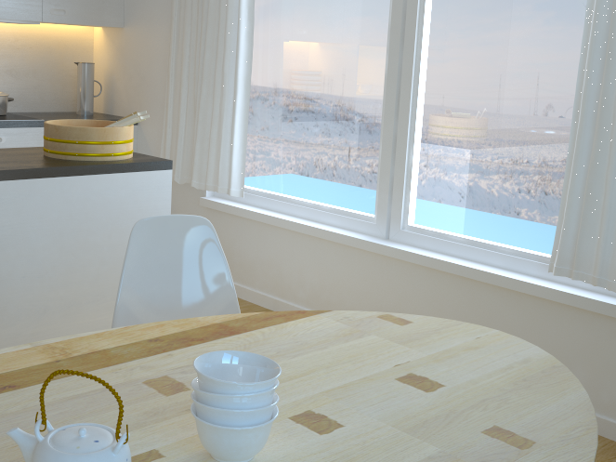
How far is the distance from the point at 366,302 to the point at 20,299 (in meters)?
1.75

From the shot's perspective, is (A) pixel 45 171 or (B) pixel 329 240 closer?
(A) pixel 45 171

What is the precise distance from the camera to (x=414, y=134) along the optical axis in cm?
393

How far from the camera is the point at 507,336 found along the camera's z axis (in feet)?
7.12

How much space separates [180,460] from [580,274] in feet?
7.24

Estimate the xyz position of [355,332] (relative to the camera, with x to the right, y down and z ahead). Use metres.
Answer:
(0.12, 0.26, 2.12)

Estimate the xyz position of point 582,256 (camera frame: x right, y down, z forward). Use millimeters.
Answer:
(1041, 93, 3203)

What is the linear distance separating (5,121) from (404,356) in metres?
3.56

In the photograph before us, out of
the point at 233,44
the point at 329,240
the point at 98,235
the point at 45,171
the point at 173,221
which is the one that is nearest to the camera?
the point at 173,221

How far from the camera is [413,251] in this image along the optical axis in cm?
388

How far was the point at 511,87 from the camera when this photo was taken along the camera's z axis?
357 centimetres

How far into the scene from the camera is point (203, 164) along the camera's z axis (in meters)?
4.77

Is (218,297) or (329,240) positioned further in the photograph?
(329,240)

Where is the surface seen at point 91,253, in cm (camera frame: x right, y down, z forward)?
(-87, 9, 327)

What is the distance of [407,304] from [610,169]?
1239mm

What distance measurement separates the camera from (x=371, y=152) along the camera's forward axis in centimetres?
415

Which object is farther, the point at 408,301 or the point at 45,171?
the point at 408,301

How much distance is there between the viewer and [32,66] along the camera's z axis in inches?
213

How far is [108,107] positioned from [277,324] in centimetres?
392

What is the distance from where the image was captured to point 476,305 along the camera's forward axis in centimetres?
371

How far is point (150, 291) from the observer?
254 cm

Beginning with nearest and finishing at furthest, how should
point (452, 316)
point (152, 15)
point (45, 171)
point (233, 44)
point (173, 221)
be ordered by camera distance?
point (173, 221), point (45, 171), point (452, 316), point (233, 44), point (152, 15)

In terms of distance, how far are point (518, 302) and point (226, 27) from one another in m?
2.21
